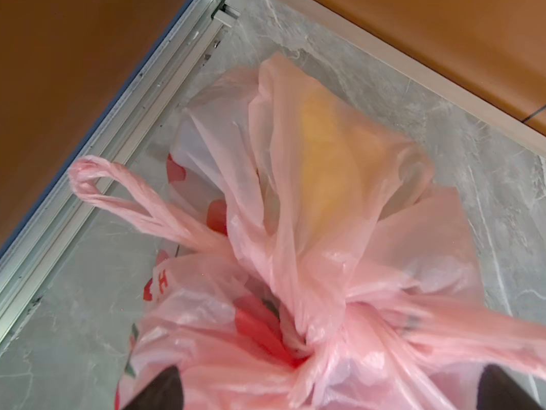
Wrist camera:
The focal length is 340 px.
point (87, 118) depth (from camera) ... 11.9 inches
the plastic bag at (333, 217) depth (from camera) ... 6.5 inches
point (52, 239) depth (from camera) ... 11.5 inches
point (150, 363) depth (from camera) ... 6.1 inches
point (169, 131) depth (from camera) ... 12.0 inches
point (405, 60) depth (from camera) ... 12.0 inches
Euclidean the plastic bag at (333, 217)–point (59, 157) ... 9.3 inches
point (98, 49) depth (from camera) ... 11.1 inches
